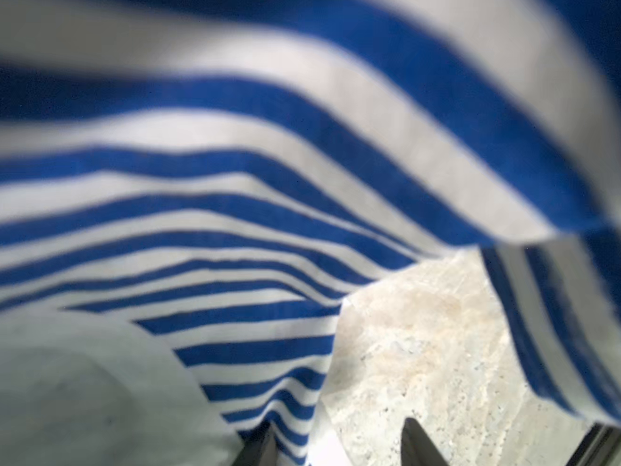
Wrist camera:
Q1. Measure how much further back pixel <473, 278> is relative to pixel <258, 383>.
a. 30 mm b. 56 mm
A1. a. 30 mm

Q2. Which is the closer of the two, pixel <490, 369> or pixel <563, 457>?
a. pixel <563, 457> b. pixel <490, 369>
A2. b. pixel <490, 369>

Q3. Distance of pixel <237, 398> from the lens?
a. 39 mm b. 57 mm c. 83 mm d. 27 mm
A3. c. 83 mm

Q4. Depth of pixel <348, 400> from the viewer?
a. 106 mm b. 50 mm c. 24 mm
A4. a. 106 mm

